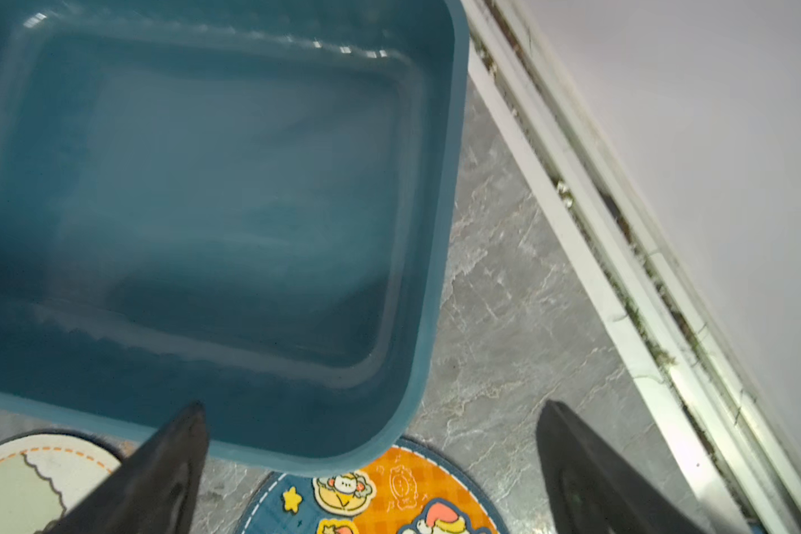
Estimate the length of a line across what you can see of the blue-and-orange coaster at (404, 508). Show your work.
Real size ≈ 14.1 cm
Edges: (252, 499), (487, 499)
Size in the image = 487 - 252 = 235 px
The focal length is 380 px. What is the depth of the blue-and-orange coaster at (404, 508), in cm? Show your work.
Distance from the camera = focal length × real size / size in the image = 380 × 14.1 / 235 = 22.8 cm
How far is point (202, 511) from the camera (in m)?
0.236
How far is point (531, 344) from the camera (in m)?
0.236
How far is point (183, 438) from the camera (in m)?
0.088
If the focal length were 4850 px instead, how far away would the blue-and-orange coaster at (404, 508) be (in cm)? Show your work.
Distance from the camera = focal length × real size / size in the image = 4850 × 14.1 / 235 = 291.0 cm
